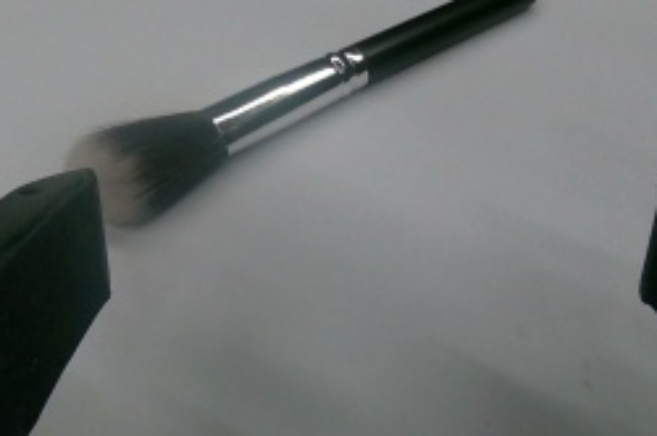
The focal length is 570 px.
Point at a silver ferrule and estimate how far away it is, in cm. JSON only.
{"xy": [250, 114], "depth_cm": 14.0}
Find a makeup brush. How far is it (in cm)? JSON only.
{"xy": [151, 156], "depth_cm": 12.7}
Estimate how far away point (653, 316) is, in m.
0.123
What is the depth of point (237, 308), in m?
0.122
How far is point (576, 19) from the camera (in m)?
0.188
